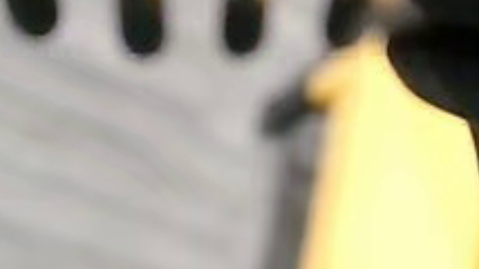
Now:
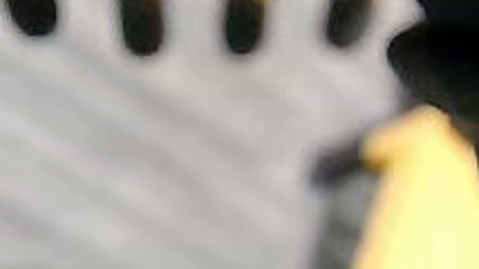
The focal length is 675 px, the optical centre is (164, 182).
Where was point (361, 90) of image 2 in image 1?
[304, 33]
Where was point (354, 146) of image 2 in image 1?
[298, 88]
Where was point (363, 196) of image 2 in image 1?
[312, 136]
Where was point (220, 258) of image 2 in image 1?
[180, 224]
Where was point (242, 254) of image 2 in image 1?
[202, 215]
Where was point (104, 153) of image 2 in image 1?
[43, 135]
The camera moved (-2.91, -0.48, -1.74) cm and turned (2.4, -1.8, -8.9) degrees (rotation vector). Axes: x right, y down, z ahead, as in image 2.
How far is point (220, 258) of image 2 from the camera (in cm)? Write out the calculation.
Same point in image 1: (180, 224)
Lens distortion: small
With the camera's turn undone = (180, 224) rotated by (-2.4, 1.8, 8.9) degrees = (192, 256)
Parallax in x = 192 − 220 = -28 px
Pixels from centre = 192 − 164 = 28 px
Depth = (focal length × move right − pixels from centre × move ahead) ÷ parallax = (675 × (-2.91) − 28 × (-1.74)) ÷ (-28) = (-1964.25 − (-48.72)) ÷ (-28) = -1915.53 ÷ (-28) = 68.4 cm
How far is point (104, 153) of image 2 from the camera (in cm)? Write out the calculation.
Same point in image 1: (43, 135)
Lens distortion: small
With the camera's turn undone = (43, 135) rotated by (-2.4, 1.8, 8.9) degrees = (71, 147)
Parallax in x = 71 − 104 = -33 px
Pixels from centre = 71 − 164 = -93 px
Depth = (focal length × move right − pixels from centre × move ahead) ÷ parallax = (675 × (-2.91) − (-93) × (-1.74)) ÷ (-33) = (-1964.25 − 161.82) ÷ (-33) = -2126.07 ÷ (-33) = 64.4 cm
